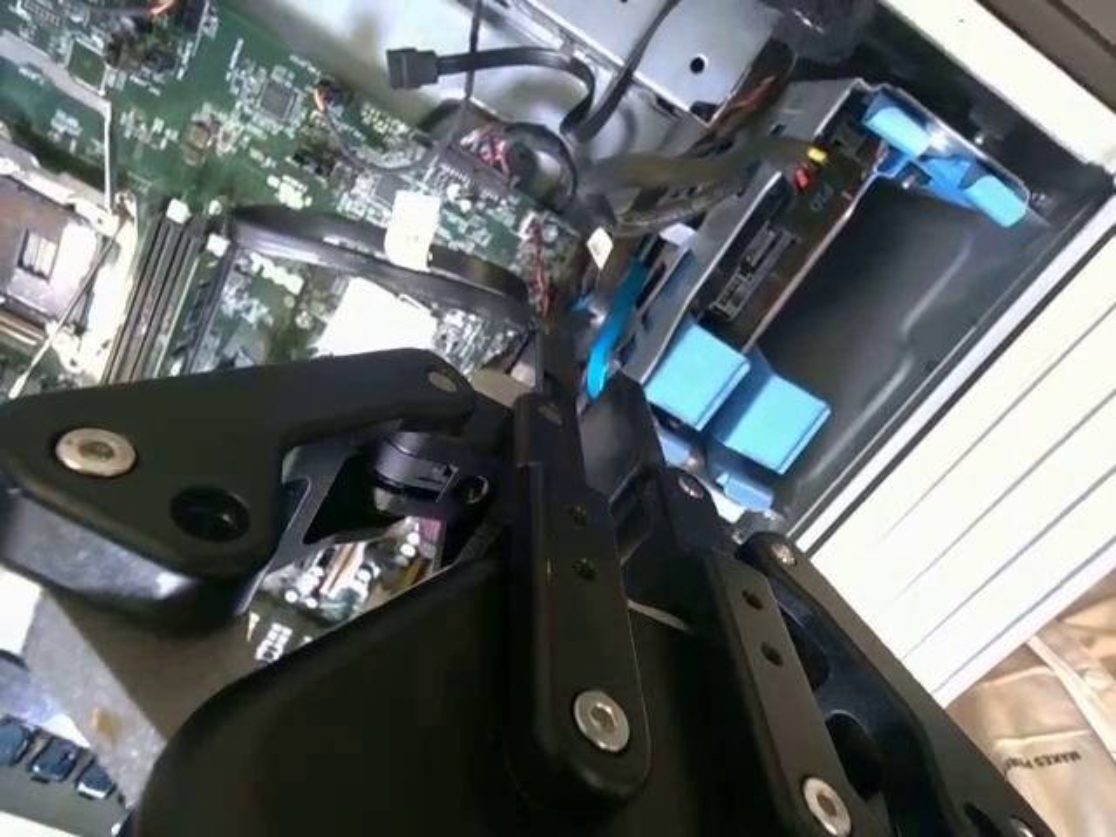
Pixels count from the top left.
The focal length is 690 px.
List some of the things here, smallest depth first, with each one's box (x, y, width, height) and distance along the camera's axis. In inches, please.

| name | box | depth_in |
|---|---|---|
| black cable | [227, 206, 305, 118] | 7.1 |
| black cable | [570, 0, 112, 143] | 9.0 |
| blue cable | [586, 262, 63, 137] | 9.6 |
| black cable | [438, 47, 158, 89] | 10.7 |
| black cable | [492, 122, 87, 91] | 11.6 |
| green motherboard | [0, 0, 582, 375] | 11.7 |
| black cable | [321, 0, 162, 174] | 11.9 |

